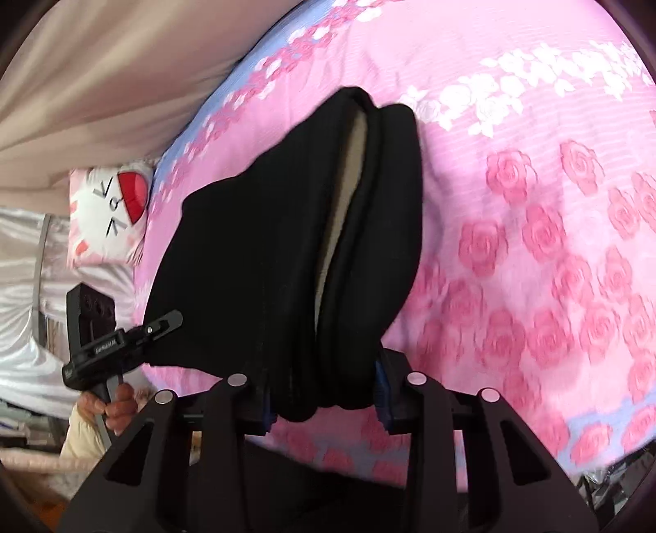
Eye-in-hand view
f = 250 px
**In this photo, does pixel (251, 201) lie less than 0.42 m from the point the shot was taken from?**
yep

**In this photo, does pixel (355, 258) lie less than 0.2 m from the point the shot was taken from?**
yep

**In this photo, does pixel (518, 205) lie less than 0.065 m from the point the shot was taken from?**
nope

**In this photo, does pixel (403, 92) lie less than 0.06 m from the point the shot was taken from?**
nope

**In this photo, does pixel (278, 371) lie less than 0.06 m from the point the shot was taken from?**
nope

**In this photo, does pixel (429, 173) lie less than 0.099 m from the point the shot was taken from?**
nope

